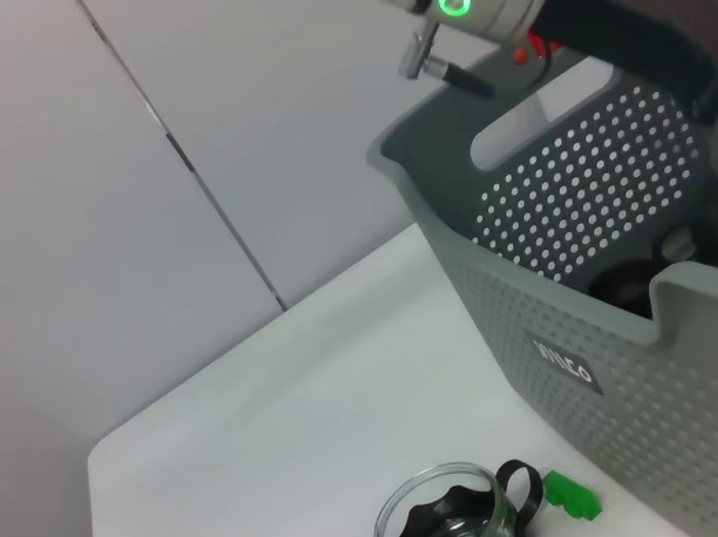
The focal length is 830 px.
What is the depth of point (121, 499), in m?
0.722
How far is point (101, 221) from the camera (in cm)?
75.9
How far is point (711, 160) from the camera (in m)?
0.561
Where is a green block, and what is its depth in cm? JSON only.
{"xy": [578, 500], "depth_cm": 44.5}
